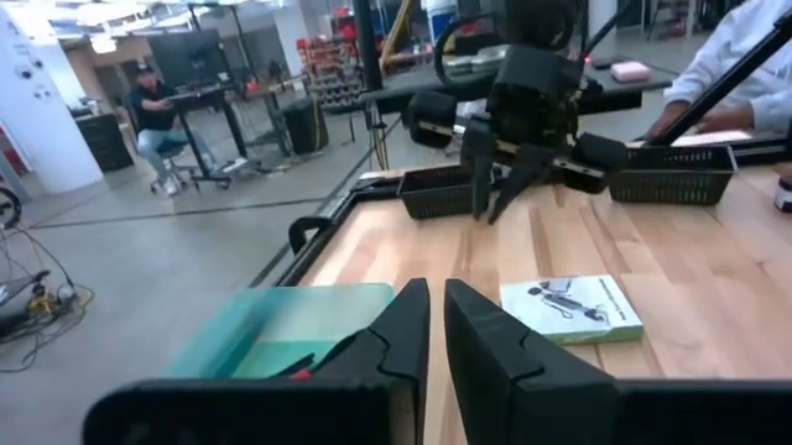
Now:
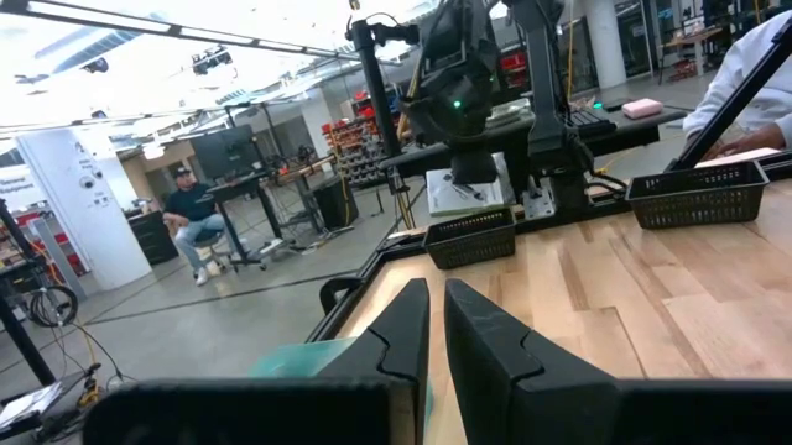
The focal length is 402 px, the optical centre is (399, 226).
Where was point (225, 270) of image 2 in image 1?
[186, 185]
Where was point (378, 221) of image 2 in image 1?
[348, 150]
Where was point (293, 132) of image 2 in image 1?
[265, 43]
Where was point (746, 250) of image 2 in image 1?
[704, 234]
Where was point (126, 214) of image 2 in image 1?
[73, 113]
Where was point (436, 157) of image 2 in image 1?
[418, 97]
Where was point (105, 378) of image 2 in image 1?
[55, 286]
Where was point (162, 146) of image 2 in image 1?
[114, 39]
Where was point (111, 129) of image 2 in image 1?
[51, 10]
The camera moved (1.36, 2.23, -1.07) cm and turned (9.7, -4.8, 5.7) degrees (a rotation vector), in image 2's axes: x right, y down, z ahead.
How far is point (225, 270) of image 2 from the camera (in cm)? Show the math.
In image 1: (186, 185)
Lens distortion: small
Corrected for the turn = (186, 185) rotated by (-9.7, 4.8, -5.7) degrees = (228, 272)
Shift in x = 228 - 225 = 3 px, too small to triangulate
Depth: about 443.6 cm
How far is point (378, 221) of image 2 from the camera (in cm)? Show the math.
In image 1: (348, 150)
Lens distortion: small
Corrected for the turn = (348, 150) rotated by (-9.7, 4.8, -5.7) degrees = (379, 223)
Shift in y = 223 - 221 = 2 px, too small to triangulate
Depth: about 446.0 cm
